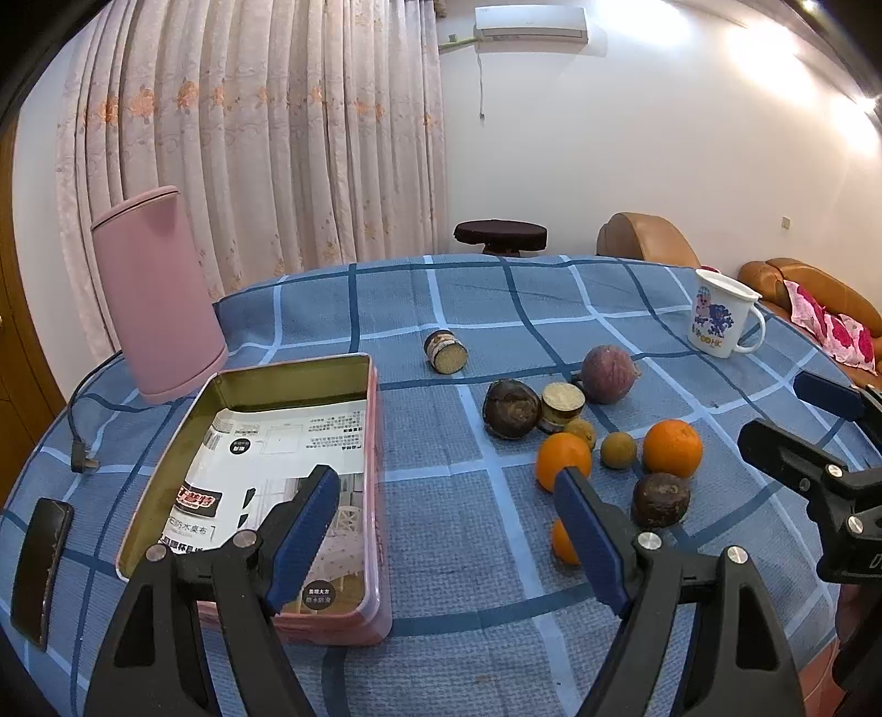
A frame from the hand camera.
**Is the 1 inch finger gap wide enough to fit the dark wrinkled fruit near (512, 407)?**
no

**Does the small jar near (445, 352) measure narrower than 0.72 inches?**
no

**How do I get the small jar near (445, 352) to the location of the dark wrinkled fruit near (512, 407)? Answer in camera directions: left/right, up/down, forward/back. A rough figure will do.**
2 inches right, 2 inches down, 3 inches back

